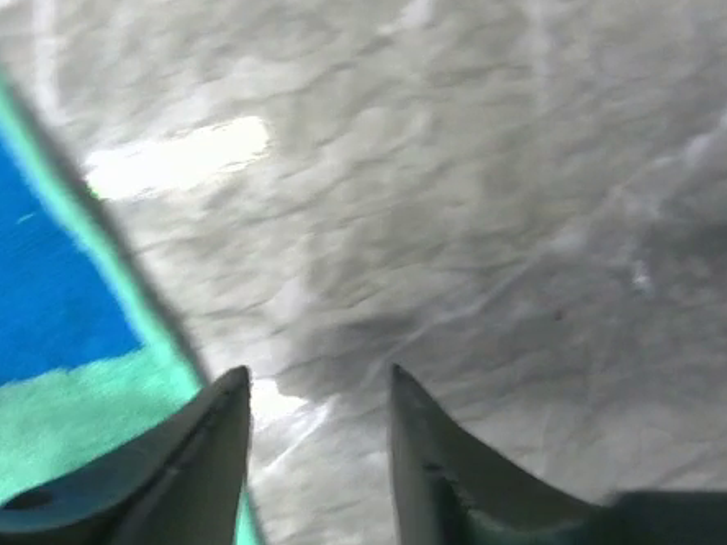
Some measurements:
> the spot at pixel [401, 416] or the spot at pixel [487, 265] nearer to camera
the spot at pixel [401, 416]
> Taking depth into account, what's the distance between the spot at pixel [136, 103] and the spot at pixel [487, 265]?
~9.8 cm
> Could you check if the spot at pixel [606, 475] is closer to the camera than 12 cm? Return a boolean.
false
> Could you tell me how far apart the spot at pixel [401, 416] and the spot at pixel [606, 475] really are?
~8.6 cm
> Using depth, how far is the spot at pixel [516, 457] from the spot at pixel [218, 329]?
~8.8 cm
